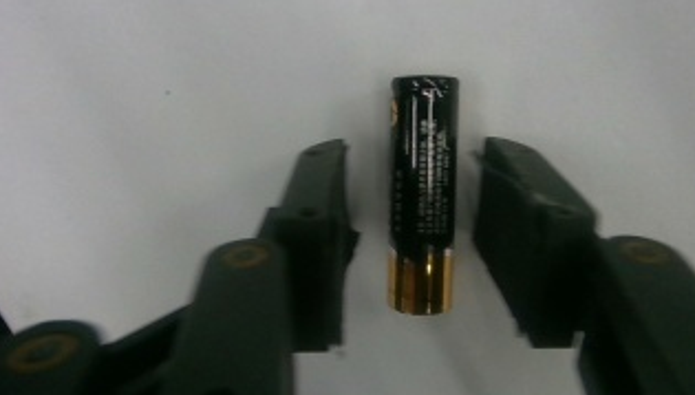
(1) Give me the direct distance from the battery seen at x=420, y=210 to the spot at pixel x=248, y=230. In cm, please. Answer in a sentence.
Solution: The distance of the battery seen at x=420, y=210 from the spot at pixel x=248, y=230 is about 4 cm.
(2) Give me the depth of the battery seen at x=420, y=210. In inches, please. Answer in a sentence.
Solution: Along the camera's viewing axis, the battery seen at x=420, y=210 is 4 in out.
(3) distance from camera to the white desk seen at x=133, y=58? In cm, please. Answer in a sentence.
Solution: The z-distance from the camera to the white desk seen at x=133, y=58 is 11 cm.
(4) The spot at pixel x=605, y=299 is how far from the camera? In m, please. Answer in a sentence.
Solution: The distance between the lens and the spot at pixel x=605, y=299 is 0.06 m.
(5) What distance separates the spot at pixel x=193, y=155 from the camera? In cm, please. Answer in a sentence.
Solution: The range from the camera to the spot at pixel x=193, y=155 is 11 cm.
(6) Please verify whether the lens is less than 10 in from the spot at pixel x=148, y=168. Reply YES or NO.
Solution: YES
